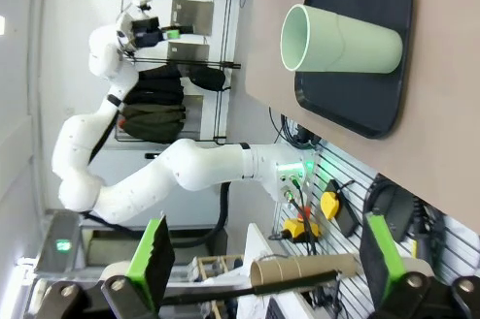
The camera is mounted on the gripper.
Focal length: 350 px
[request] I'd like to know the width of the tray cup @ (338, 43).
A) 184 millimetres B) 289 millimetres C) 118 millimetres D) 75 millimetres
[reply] D) 75 millimetres
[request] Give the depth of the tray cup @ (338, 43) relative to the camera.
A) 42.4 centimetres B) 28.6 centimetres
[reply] A) 42.4 centimetres
